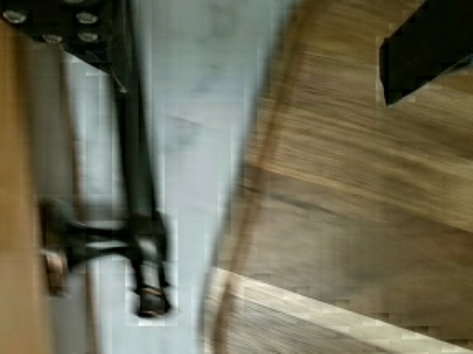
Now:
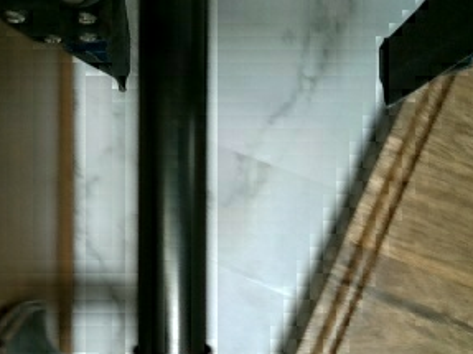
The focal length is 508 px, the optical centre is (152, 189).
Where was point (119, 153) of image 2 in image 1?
[102, 125]
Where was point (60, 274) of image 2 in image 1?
[71, 201]
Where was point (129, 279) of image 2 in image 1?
[115, 203]
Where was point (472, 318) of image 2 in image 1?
[329, 206]
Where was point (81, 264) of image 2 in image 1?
[85, 195]
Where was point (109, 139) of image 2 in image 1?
[95, 116]
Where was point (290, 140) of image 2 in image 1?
[210, 107]
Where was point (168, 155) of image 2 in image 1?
[129, 109]
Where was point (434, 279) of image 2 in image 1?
[302, 182]
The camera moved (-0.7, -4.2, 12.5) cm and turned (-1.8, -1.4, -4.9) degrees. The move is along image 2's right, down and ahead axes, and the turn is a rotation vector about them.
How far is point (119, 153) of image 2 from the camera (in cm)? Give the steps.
Same point in image 1: (102, 125)
Lens distortion: small
With the camera's turn undone = (102, 125) rotated by (1.8, 1.4, 4.9) degrees = (121, 105)
Parallax in y = 105 − 153 = -48 px
Pixels from centre = 105 − 189 = -84 px
Depth = (focal length × move down − pixels from centre × move ahead) ÷ parallax = (508 × (-4.2) − (-84) × 12.5) ÷ (-48) = (-2133.6 − (-1050)) ÷ (-48) = -1083.6 ÷ (-48) = 22.6 cm
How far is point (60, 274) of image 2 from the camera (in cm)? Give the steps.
Same point in image 1: (71, 201)
Lens distortion: small
With the camera's turn undone = (71, 201) rotated by (1.8, 1.4, 4.9) degrees = (84, 179)
Parallax in y = 179 − 274 = -95 px
Pixels from centre = 179 − 189 = -10 px
Depth = (focal length × move down − pixels from centre × move ahead) ÷ parallax = (508 × (-4.2) − (-10) × 12.5) ÷ (-95) = (-2133.6 − (-125)) ÷ (-95) = -2008.6 ÷ (-95) = 21.1 cm
